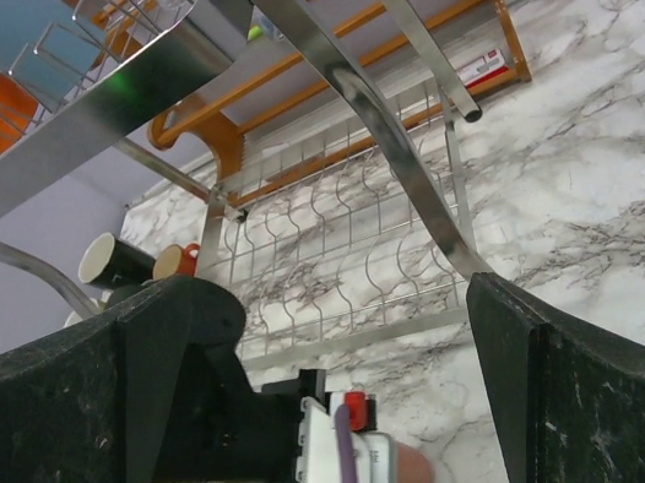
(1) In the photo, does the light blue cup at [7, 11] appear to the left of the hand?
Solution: Yes.
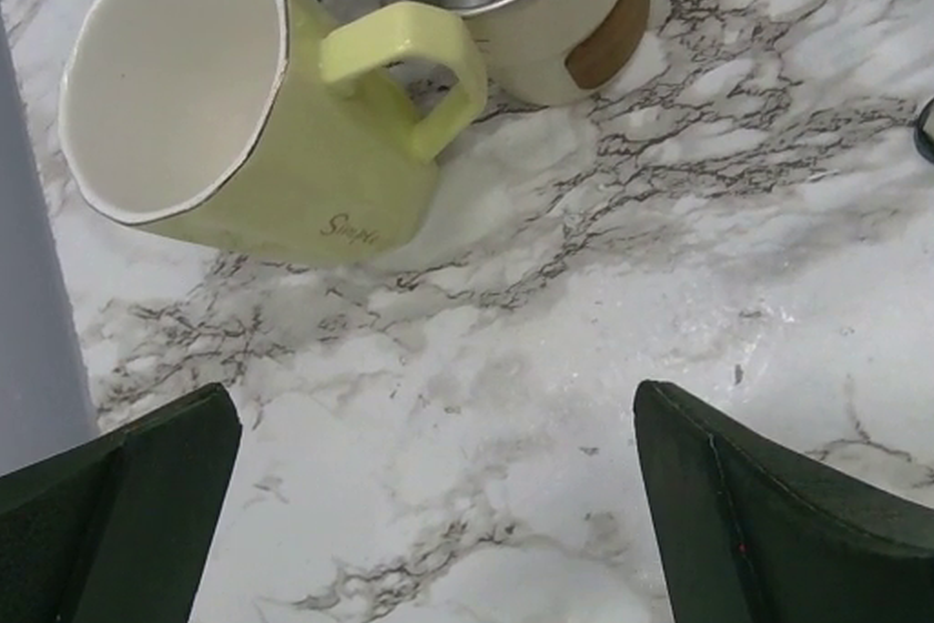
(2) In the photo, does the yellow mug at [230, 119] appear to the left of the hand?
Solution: Yes.
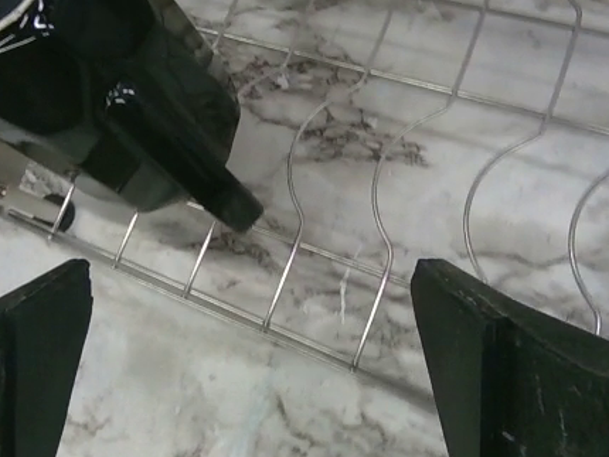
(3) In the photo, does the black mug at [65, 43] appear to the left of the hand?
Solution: Yes.
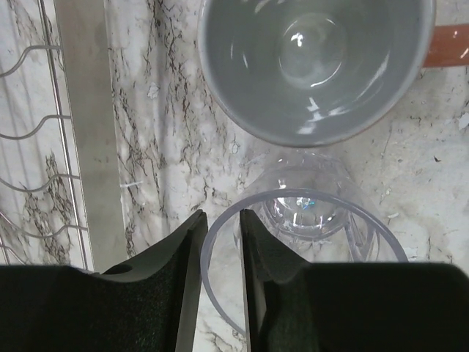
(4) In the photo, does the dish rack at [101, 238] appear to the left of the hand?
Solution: Yes.
